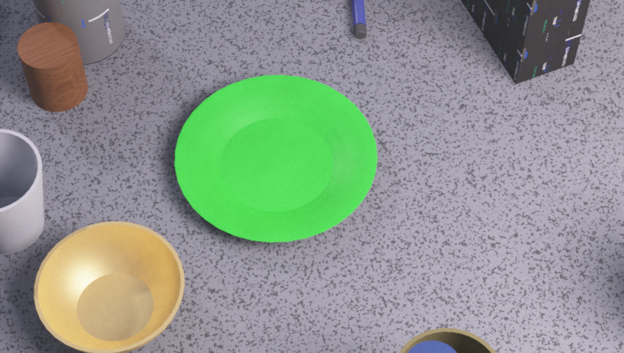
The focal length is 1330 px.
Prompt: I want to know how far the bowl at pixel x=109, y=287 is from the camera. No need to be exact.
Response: 1.06 m.

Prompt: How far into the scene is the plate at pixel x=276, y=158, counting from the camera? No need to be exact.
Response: 1.12 m.

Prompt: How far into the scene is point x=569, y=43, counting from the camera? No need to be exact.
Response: 1.15 m.

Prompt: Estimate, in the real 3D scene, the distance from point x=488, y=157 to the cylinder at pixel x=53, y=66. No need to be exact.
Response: 0.37 m.

